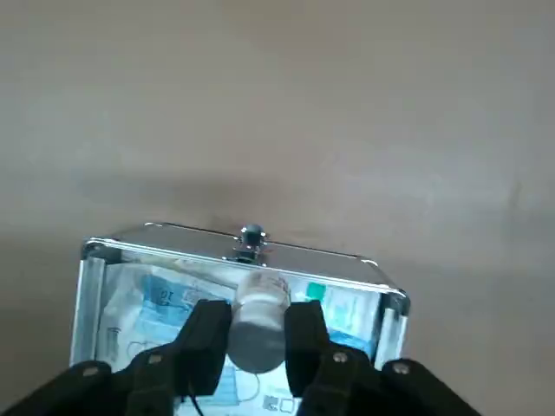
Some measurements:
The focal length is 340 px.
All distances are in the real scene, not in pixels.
How much is the distance from the spot at (240, 342) to the spot at (244, 42)?
=> 322 mm.
Say the depth of the spot at (244, 42).
=> 353 mm.
in the picture how much farther away the spot at (519, 353) is than the spot at (355, 284)
=> 110 mm.
Please tell me whether the spot at (368, 271) or the spot at (287, 333) is farther from the camera.
=> The spot at (368, 271).
Are the camera and the spot at (73, 376) less than 220 mm apart? Reply YES or NO.
=> YES.
what depth is the spot at (240, 342) at
=> 130 mm.
Work out how far the spot at (287, 333) is from the spot at (519, 353).
=> 366 mm.
